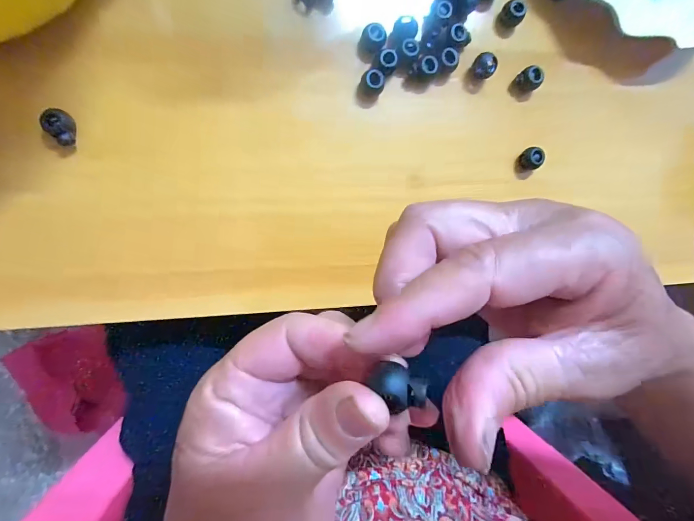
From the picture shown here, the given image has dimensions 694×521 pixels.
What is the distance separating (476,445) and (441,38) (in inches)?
9.38

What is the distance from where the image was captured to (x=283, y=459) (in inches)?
4.41

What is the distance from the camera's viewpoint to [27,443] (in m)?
0.73

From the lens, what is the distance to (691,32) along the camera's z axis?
245mm

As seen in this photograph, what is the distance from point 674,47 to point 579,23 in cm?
6.4

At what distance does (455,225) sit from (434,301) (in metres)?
0.03

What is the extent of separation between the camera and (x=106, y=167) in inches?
8.97

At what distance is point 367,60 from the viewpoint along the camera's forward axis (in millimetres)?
236

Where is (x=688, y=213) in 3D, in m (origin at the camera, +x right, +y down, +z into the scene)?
(0.273, -0.037, 0.283)

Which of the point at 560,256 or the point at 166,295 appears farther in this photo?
the point at 166,295

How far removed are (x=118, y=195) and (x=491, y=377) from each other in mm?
249

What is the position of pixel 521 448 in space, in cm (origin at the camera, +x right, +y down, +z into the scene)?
(21.2, 22.8, 43.0)

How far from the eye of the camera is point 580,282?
10.7 cm

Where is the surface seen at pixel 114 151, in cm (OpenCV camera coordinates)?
(-14.9, -7.0, 22.7)

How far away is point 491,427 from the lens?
100 mm

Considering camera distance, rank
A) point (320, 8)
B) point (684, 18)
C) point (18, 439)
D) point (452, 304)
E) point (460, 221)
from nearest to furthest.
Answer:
point (452, 304), point (460, 221), point (320, 8), point (684, 18), point (18, 439)

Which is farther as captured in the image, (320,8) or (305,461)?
(320,8)

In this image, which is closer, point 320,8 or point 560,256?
point 560,256

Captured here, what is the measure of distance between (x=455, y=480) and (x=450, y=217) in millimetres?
266

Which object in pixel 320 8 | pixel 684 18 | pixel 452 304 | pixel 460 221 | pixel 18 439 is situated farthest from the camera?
pixel 18 439

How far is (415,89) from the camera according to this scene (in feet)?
0.80

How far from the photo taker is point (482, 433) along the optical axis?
0.10 metres

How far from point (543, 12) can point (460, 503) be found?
1.174 ft
